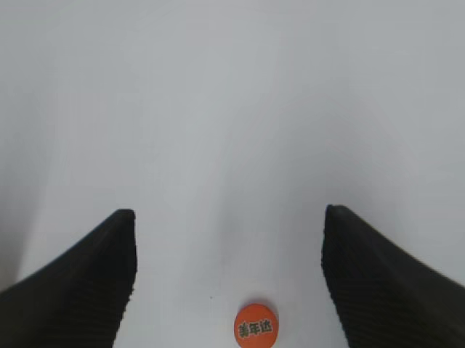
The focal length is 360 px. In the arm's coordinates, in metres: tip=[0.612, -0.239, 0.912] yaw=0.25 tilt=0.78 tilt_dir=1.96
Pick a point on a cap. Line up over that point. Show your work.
Cap: pixel (256, 328)
Going straight down, the gripper lands at: (253, 263)
Gap right in the picture ≈ 0.001 m
Gap up in the picture ≈ -0.041 m
Picture right, in the arm's axes = (cos(yaw), sin(yaw)) = (cos(0.25), sin(0.25)) = (0.969, 0.247)
Picture up, in the arm's axes = (-sin(yaw), cos(yaw)) = (-0.247, 0.969)
Move = gap right × picture right + gap up × picture up = 0.001 × (0.969, 0.247) + (-0.041) × (-0.247, 0.969) = (0.011, -0.039) m
Goal = tip + move = (0.612, -0.239) + (0.011, -0.039) = (0.623, -0.278) m
Length of the move = √(0.011² + (-0.039)²) = 0.041 m
Lined up already (within 0.02 m)? 0.041 ≥ 0.02, so no
